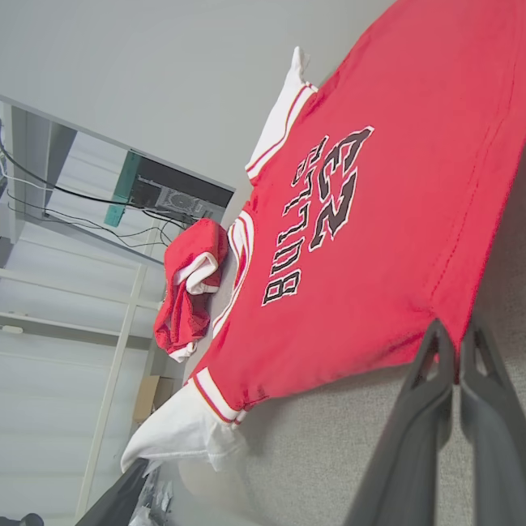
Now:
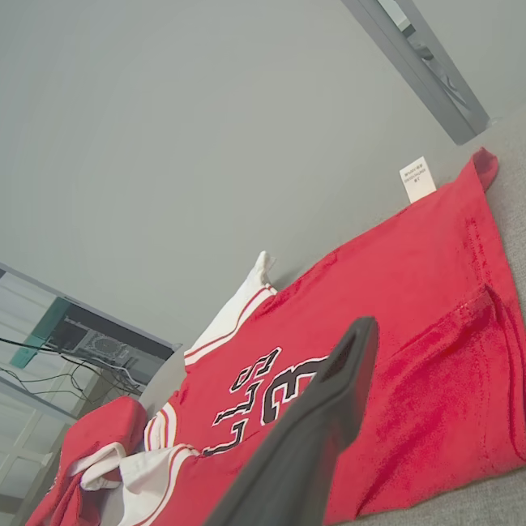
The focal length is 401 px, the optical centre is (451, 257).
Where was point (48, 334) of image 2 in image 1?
[128, 193]
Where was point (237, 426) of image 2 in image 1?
[303, 209]
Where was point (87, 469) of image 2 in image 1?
[189, 277]
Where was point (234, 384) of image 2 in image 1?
[294, 179]
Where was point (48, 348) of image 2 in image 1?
[133, 205]
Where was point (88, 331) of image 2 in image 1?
[162, 188]
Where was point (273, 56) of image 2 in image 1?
out of view
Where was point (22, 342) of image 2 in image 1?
[109, 199]
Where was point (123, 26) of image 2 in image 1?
out of view
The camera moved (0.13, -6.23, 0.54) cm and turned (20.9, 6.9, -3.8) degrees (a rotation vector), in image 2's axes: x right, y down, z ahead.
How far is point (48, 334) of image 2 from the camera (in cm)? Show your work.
Same point in image 1: (128, 193)
Lens distortion: too large to triangulate
Estimated depth: about 109.8 cm
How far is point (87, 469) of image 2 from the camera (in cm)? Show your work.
Same point in image 1: (189, 277)
Lens distortion: too large to triangulate
Estimated depth: about 40.6 cm
